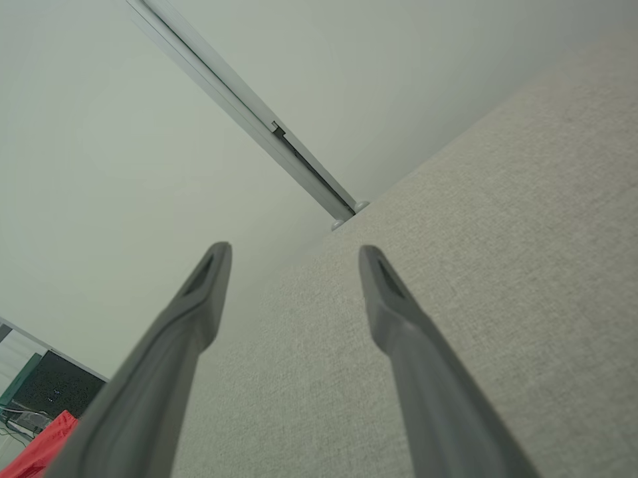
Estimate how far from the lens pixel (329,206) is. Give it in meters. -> Maybe 0.747 m.
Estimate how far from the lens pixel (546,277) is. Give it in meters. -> Maybe 0.199 m.
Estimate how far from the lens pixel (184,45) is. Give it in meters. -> Maybe 0.573 m.
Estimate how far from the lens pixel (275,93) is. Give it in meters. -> Maybe 0.615 m.
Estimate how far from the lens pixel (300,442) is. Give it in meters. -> Maybe 0.237 m.
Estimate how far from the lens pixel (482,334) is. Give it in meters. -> Maybe 0.201 m.
